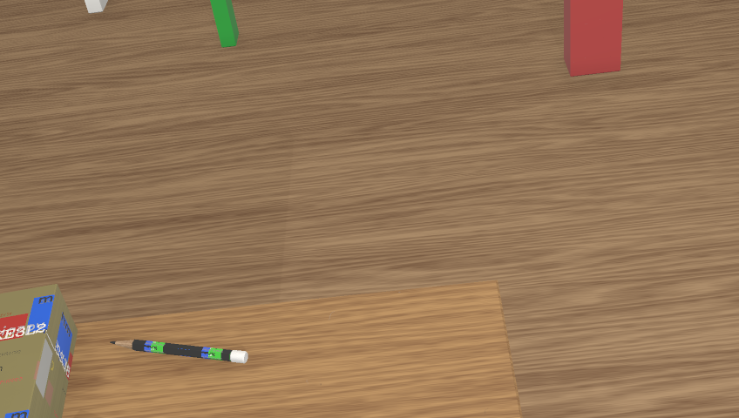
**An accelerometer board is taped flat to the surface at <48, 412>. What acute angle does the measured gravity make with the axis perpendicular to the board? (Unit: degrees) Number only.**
90

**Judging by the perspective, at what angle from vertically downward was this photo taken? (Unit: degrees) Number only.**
53

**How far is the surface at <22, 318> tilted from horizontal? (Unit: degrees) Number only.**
0

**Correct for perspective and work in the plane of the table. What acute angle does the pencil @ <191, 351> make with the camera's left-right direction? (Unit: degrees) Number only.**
15

